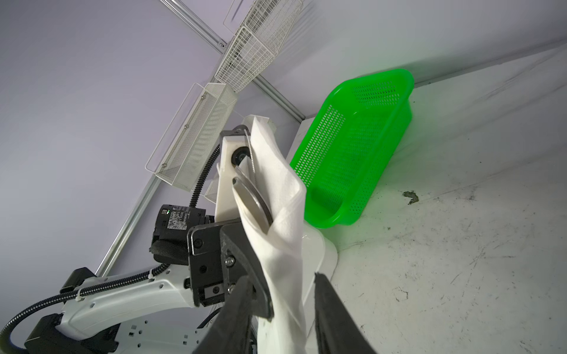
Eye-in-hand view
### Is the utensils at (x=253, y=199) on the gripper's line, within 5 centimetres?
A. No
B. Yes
B

